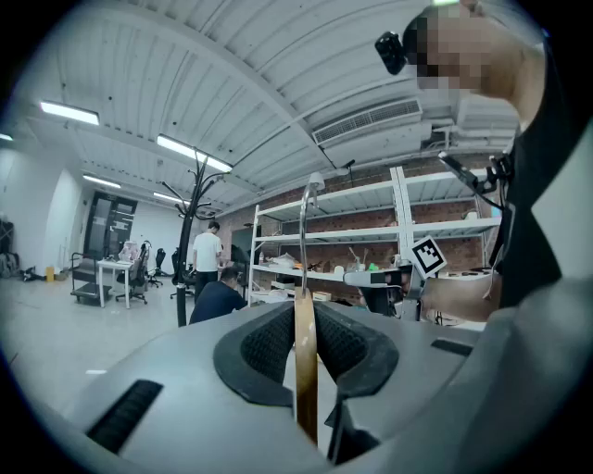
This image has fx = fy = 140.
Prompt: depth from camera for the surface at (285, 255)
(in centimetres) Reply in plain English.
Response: From the lens, the surface at (285, 255) is about 218.2 centimetres away.

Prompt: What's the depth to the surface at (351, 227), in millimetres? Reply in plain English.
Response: In this image, the depth of the surface at (351, 227) is roughly 1906 millimetres.

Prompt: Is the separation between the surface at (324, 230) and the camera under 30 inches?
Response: no

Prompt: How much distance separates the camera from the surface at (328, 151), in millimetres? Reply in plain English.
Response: The camera sees the surface at (328, 151) at a depth of 1700 millimetres.

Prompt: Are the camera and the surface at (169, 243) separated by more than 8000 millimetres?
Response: no

